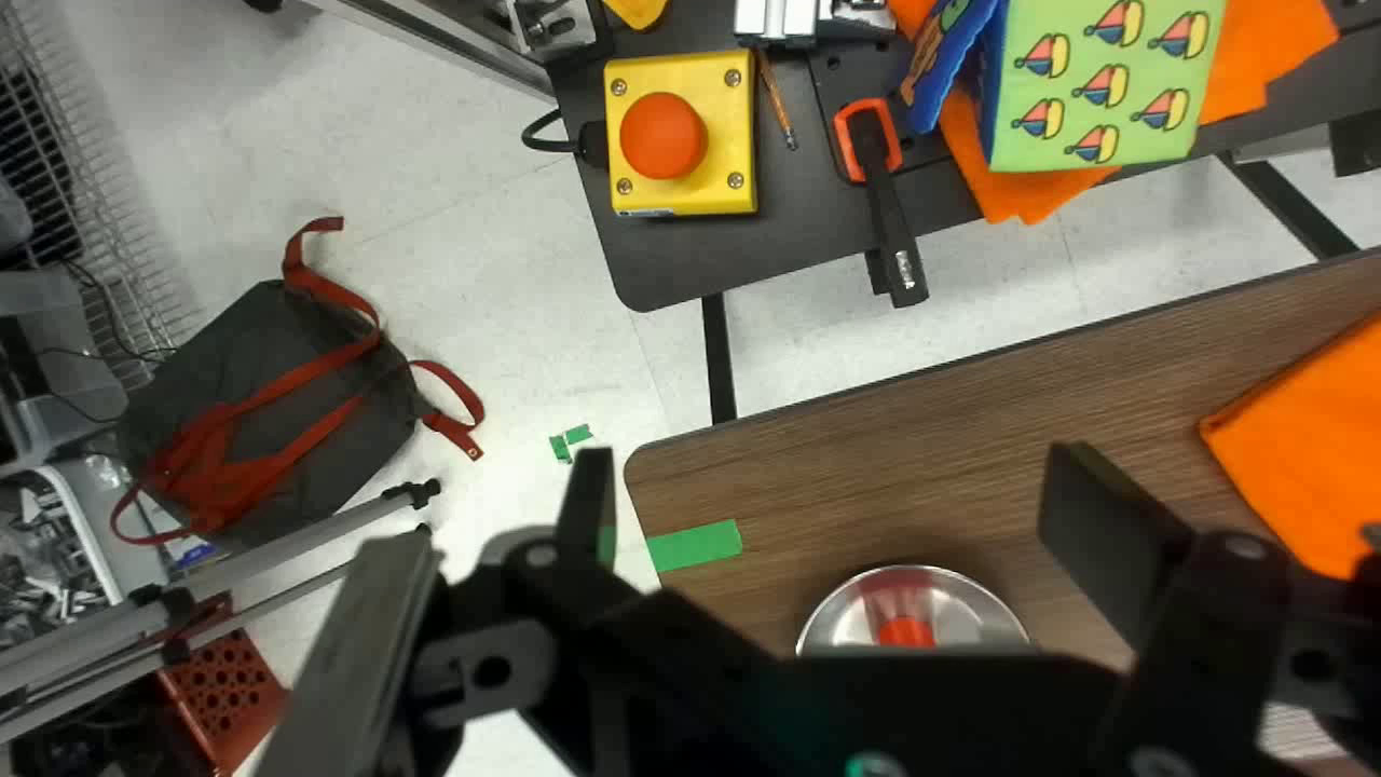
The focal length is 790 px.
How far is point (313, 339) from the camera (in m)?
1.19
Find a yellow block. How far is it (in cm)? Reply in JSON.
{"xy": [693, 77], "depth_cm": 46.0}
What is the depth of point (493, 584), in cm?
11.3
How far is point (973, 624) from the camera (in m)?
0.48
